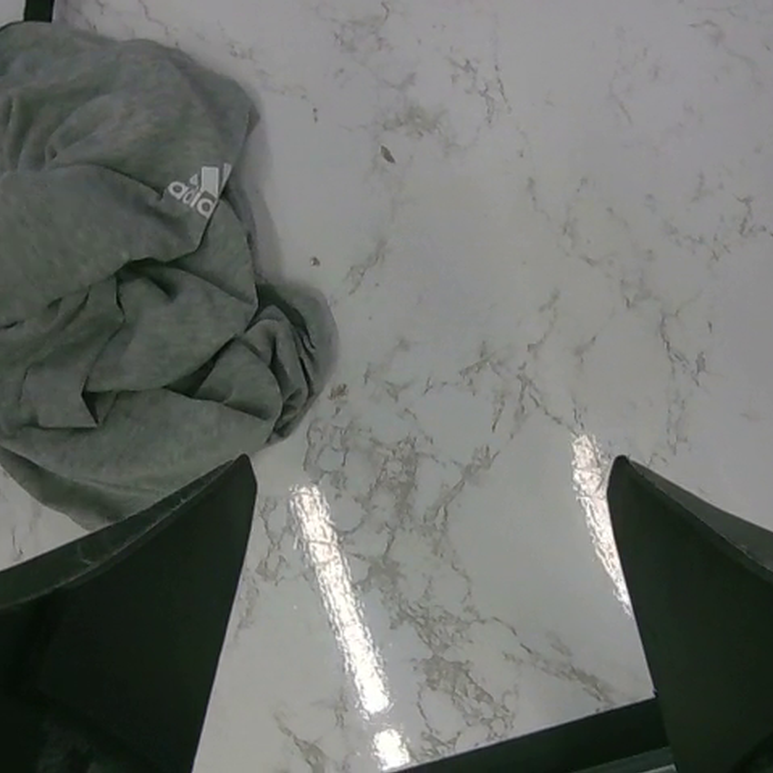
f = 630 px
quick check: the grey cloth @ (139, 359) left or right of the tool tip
left

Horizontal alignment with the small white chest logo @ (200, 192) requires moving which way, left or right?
left

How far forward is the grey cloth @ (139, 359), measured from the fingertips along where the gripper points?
0.155m

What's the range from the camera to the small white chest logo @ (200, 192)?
0.368m

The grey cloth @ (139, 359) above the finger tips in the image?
yes

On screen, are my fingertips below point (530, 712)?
no

